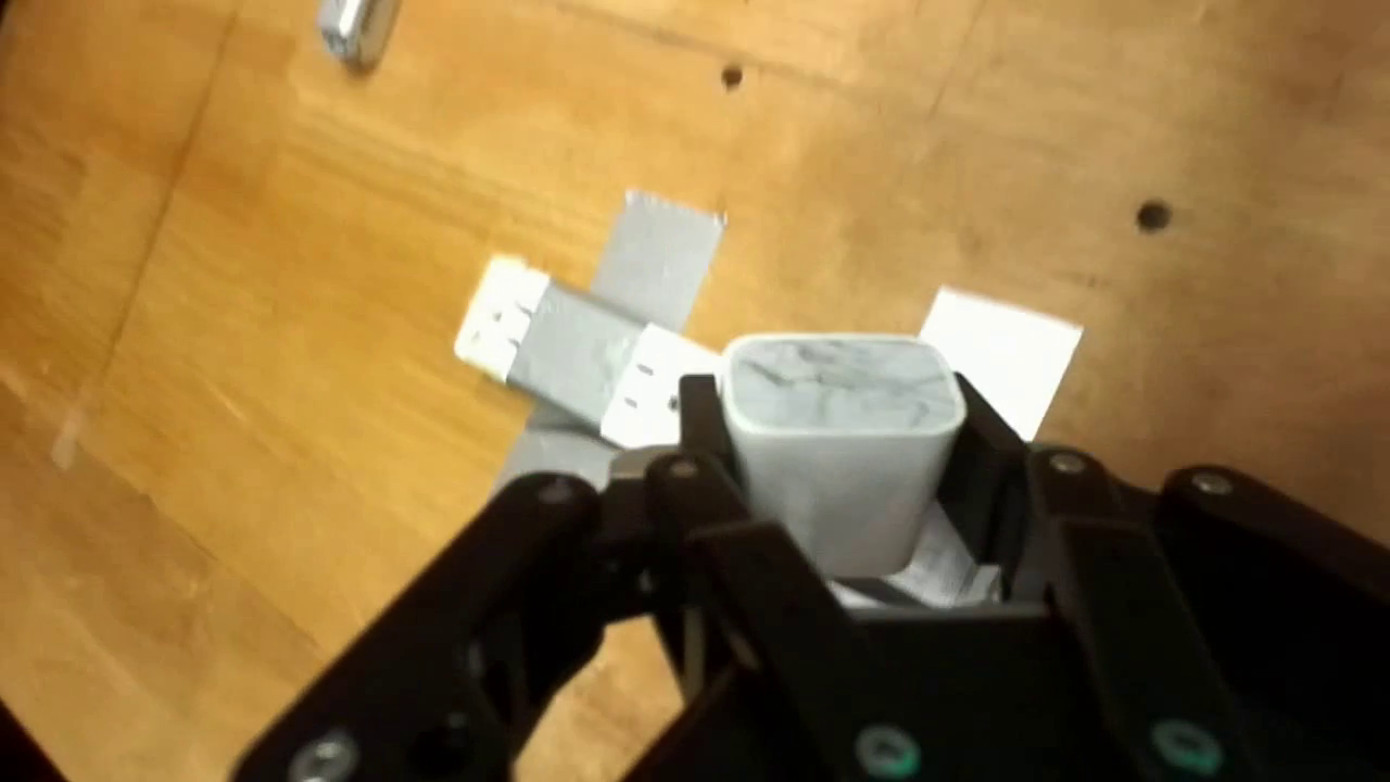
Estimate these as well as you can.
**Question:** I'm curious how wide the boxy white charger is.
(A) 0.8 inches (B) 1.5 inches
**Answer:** (B)

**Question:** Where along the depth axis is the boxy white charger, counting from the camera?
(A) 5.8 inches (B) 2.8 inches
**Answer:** (A)

